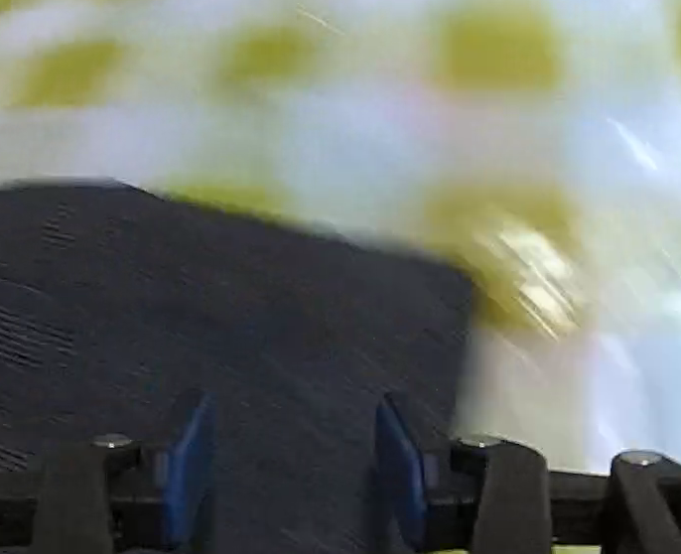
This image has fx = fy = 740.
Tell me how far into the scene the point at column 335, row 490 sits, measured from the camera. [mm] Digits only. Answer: 174
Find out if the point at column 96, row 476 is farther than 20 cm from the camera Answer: nope
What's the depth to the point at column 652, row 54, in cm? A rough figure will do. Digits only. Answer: 29
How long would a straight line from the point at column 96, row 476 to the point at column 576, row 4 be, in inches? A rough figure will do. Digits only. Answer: 12
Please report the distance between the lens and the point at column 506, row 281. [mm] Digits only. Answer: 232
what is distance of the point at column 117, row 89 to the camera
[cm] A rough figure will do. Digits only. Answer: 33
